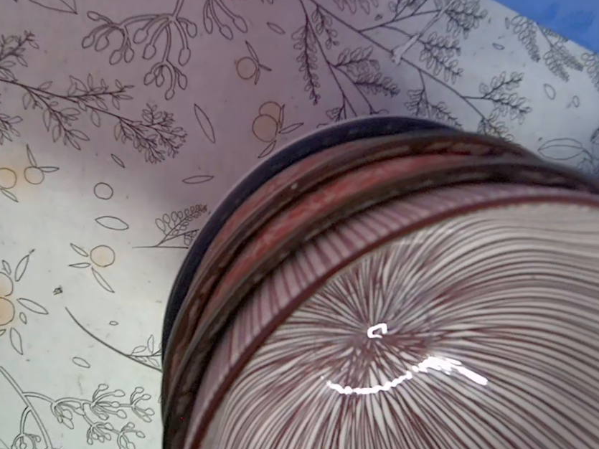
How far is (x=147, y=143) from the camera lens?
0.163 metres

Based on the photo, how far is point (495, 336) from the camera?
5.55 inches

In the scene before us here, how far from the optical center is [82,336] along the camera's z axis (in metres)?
0.177

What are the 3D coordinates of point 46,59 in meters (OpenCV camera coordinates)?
(-0.082, -0.050, 0.148)

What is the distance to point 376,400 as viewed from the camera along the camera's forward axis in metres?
0.144

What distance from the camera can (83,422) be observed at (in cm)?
18.7

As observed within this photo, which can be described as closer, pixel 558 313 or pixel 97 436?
pixel 558 313

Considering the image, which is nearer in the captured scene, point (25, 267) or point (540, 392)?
point (540, 392)

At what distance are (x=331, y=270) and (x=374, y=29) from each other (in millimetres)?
118

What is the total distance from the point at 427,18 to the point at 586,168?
0.315 feet

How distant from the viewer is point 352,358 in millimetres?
137

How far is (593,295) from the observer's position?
0.124 m

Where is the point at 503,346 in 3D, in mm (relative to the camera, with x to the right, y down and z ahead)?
(57, 32, 142)

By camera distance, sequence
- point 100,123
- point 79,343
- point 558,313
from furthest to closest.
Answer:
1. point 79,343
2. point 100,123
3. point 558,313

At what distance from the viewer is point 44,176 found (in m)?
0.157

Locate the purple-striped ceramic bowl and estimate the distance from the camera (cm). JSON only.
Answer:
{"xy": [450, 396], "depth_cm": 14.8}

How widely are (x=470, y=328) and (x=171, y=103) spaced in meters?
0.115

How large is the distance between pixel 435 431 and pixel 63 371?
0.440ft
